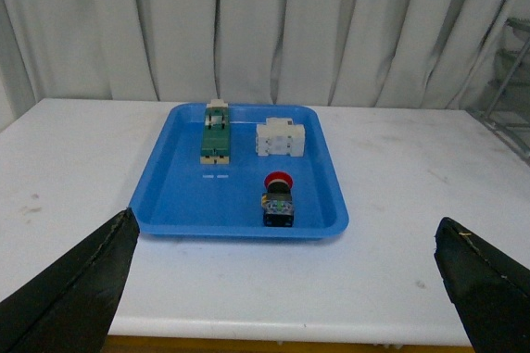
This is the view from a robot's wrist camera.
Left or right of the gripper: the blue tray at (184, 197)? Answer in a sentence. In this image, the blue tray at (184, 197) sits on the gripper's left.
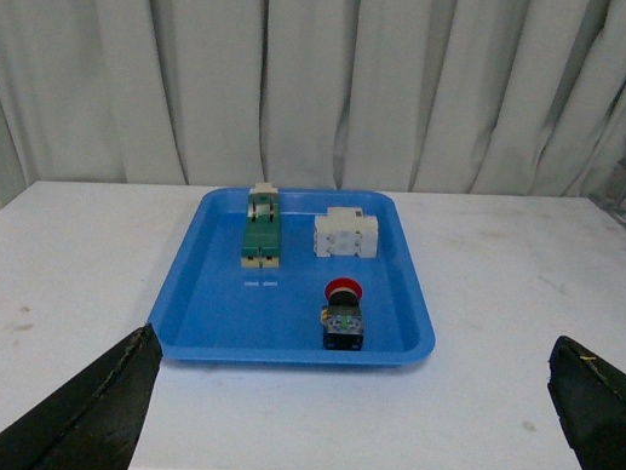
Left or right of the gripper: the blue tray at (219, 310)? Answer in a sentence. In this image, the blue tray at (219, 310) sits on the gripper's left.
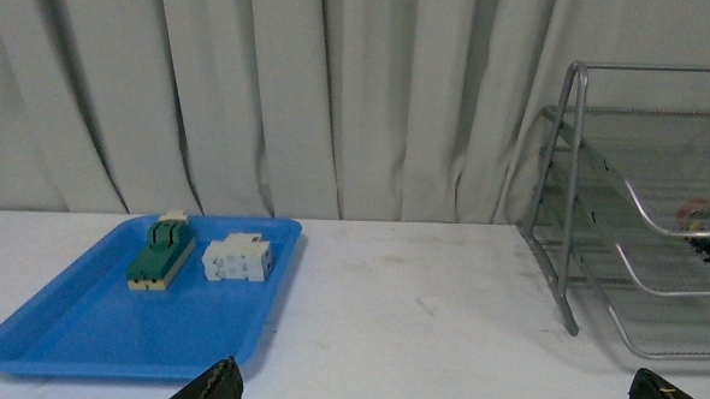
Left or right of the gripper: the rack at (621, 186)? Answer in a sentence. In this image, the rack at (621, 186) sits on the gripper's right.
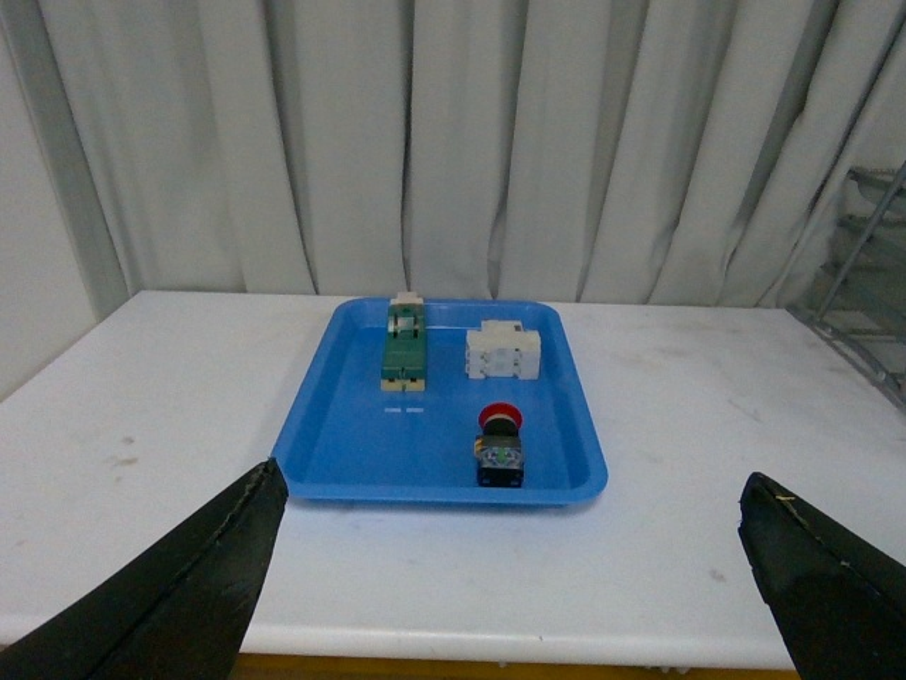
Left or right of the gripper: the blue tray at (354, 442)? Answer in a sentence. In this image, the blue tray at (354, 442) sits on the gripper's left.
